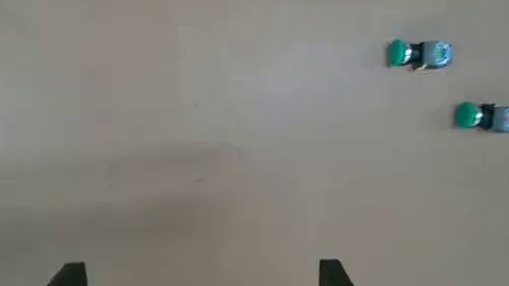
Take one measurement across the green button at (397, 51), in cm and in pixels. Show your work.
True span ≈ 3.6 cm
Endpoints: (397, 40), (397, 65)
Apparent span = 65 − 40 = 25 px
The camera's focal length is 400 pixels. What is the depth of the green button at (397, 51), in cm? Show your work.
Depth = focal length × true span / apparent span = 400 × 3.6 / 25 = 57.6 cm
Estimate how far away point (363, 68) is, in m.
0.573
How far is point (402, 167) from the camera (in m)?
0.577
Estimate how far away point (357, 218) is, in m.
0.581
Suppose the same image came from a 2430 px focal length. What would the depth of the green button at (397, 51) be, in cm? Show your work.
Depth = focal length × true span / apparent span = 2430 × 3.6 / 25 = 349.9 cm
